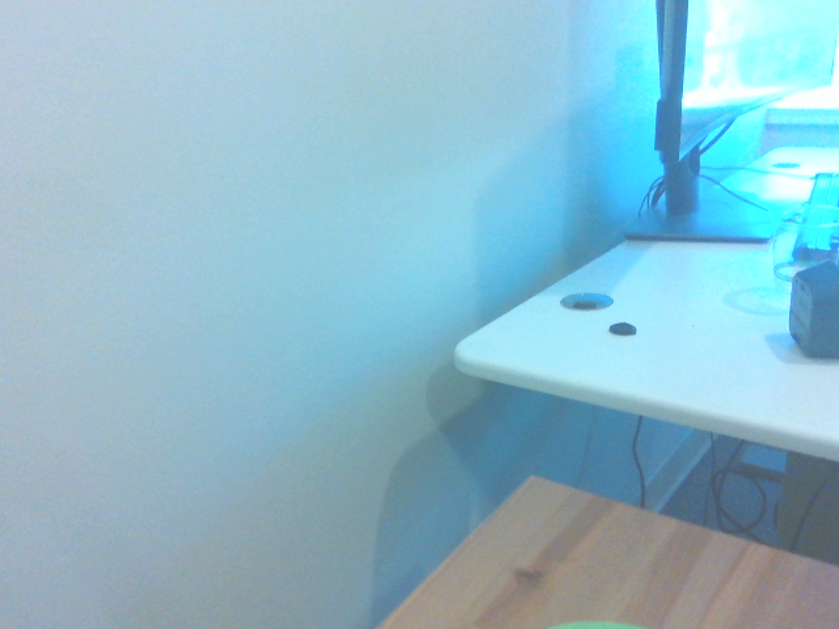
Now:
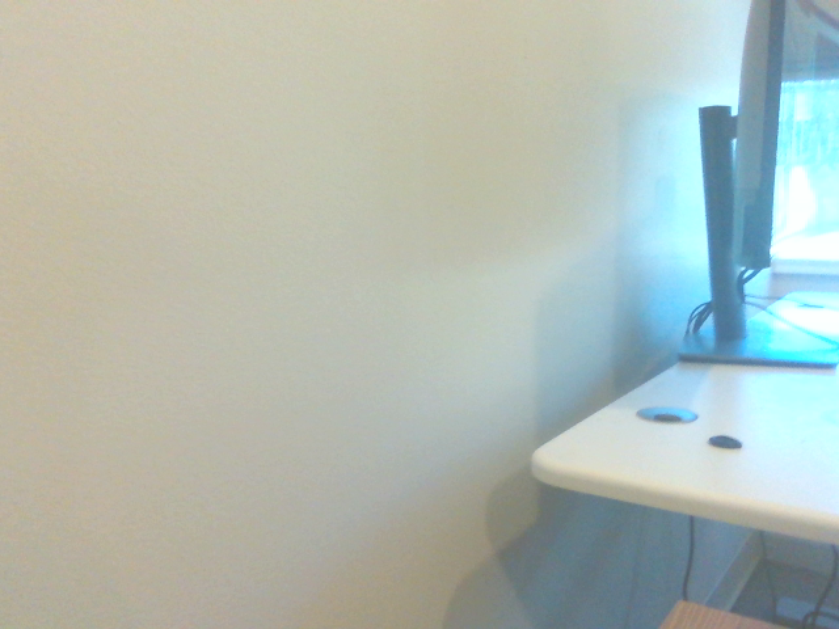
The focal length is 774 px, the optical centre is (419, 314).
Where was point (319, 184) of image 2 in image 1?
[230, 136]
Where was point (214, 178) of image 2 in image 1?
[127, 151]
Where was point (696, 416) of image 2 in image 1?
[612, 301]
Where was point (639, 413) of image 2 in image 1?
[562, 300]
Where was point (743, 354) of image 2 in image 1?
[689, 229]
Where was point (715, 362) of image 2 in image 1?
[658, 239]
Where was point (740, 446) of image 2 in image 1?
[633, 332]
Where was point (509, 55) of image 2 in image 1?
out of view
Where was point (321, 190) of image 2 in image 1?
[234, 141]
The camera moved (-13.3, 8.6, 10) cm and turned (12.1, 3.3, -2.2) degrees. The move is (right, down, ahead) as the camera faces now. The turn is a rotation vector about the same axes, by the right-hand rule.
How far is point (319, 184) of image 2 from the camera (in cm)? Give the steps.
In image 1: (230, 136)
Lens distortion: small
Without the rotation = (230, 136) rotated by (-12.1, -3.3, 2.2) degrees = (191, 293)
Shift in x = 191 - 319 = -128 px
Pixels from centre = 191 - 419 = -228 px
Depth = (focal length * move right - pixels from centre * move ahead) / shift = (774 * (-13.3) - (-228) * 10) / (-128) = (-10294.2 - (-2280)) / (-128) = -8014.2 / (-128) = 62.6 cm
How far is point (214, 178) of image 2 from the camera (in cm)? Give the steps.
In image 1: (127, 151)
Lens distortion: small
Without the rotation = (127, 151) rotated by (-12.1, -3.3, 2.2) degrees = (86, 303)
Shift in x = 86 - 214 = -128 px
Pixels from centre = 86 - 419 = -333 px
Depth = (focal length * move right - pixels from centre * move ahead) / shift = (774 * (-13.3) - (-333) * 10) / (-128) = (-10294.2 - (-3330)) / (-128) = -6964.2 / (-128) = 54.4 cm
